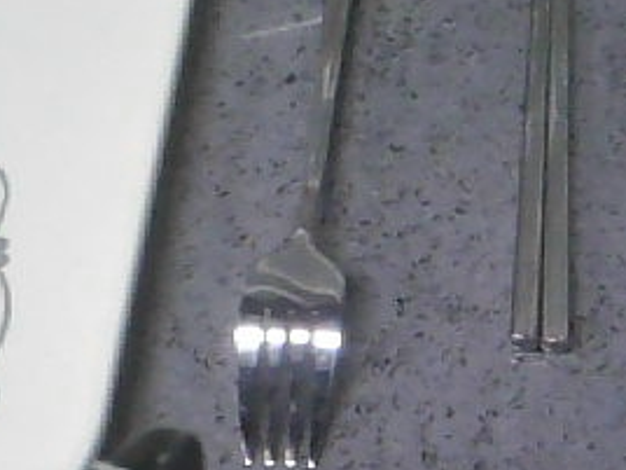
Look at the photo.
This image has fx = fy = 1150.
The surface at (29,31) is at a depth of 332 mm.
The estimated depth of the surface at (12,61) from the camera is 327 mm.
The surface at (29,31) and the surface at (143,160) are 60 mm apart.
